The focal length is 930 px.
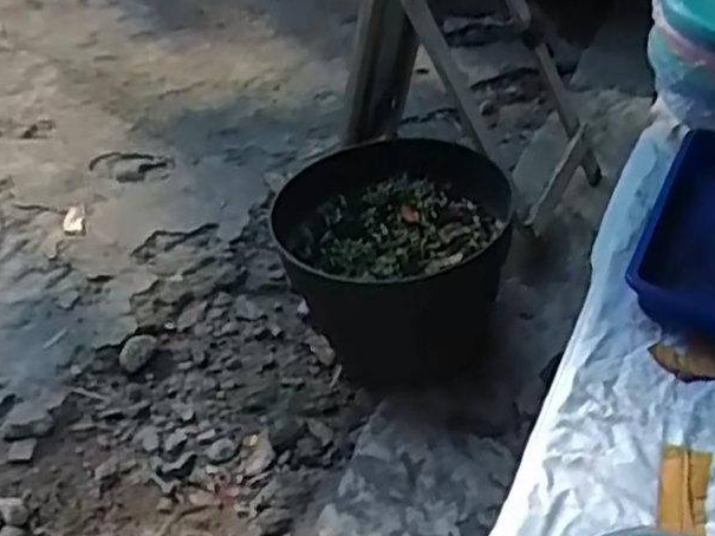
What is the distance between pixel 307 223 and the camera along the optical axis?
1454 millimetres

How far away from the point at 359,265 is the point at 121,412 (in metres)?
0.45

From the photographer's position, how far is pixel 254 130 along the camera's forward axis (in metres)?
1.99

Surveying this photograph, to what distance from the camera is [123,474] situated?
1.41 meters

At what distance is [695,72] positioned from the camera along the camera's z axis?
3.672ft

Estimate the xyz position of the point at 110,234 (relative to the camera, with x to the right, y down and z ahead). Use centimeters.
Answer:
(-45.5, -6.3, 174.4)

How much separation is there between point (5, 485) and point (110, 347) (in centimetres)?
28.3

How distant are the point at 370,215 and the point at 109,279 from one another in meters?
0.51

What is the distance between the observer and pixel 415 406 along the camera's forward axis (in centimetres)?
138.5

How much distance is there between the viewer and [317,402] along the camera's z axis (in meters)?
1.49

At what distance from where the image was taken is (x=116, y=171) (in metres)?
1.88

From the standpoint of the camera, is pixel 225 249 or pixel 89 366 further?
pixel 225 249

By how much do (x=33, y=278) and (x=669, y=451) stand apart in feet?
3.96

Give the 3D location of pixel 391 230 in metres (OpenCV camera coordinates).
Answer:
(0.053, -0.058, 1.434)

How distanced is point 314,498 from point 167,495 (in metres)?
0.22

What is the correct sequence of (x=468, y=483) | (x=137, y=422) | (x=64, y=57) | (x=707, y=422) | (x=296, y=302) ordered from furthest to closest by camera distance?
(x=64, y=57) > (x=296, y=302) > (x=137, y=422) > (x=468, y=483) > (x=707, y=422)

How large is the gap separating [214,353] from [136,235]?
30.2cm

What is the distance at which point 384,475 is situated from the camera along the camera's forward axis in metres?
1.34

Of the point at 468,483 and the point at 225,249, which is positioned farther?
the point at 225,249

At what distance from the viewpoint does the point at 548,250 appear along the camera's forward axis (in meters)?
1.63

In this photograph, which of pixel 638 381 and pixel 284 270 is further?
pixel 284 270

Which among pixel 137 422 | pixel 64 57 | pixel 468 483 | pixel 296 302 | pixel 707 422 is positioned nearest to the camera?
pixel 707 422

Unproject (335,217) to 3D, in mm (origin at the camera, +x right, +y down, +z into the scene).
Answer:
(-35, -81, 1498)
